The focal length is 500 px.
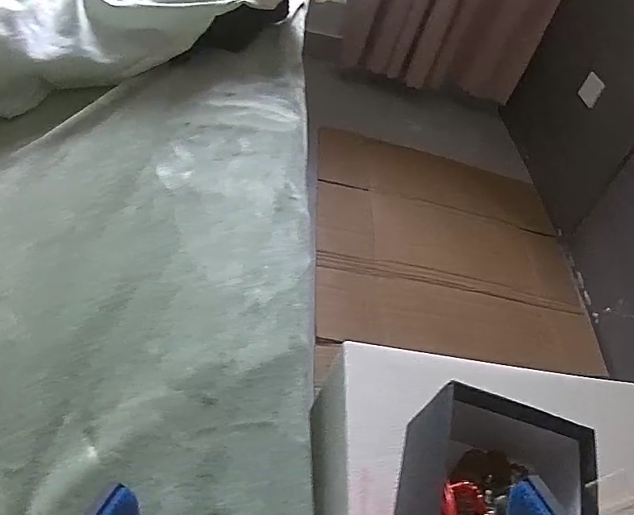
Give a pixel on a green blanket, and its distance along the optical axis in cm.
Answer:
[43, 316], 27.8 cm

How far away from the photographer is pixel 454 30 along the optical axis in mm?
1416

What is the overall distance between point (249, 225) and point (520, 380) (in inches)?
9.36

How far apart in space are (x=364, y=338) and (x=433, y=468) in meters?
0.676

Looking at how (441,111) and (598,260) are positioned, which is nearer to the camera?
(598,260)

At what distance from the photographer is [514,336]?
38.94 inches

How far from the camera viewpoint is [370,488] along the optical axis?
0.837 feet

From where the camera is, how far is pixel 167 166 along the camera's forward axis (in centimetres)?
40.4

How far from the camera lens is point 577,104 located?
1268 mm

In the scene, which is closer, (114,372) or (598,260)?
(114,372)

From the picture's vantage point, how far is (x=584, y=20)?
1.237 meters

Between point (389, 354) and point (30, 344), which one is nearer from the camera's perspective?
point (30, 344)

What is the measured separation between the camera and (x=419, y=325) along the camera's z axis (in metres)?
0.947

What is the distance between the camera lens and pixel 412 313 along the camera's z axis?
0.966 metres

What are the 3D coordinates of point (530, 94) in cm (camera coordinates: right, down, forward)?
(71.0, -57.9, 151.7)

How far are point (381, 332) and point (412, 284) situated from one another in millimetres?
154

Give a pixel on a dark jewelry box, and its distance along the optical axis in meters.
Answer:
[418, 501], 0.222 meters

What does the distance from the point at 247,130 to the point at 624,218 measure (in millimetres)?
981

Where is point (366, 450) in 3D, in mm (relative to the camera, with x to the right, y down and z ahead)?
(29, 112, 271)
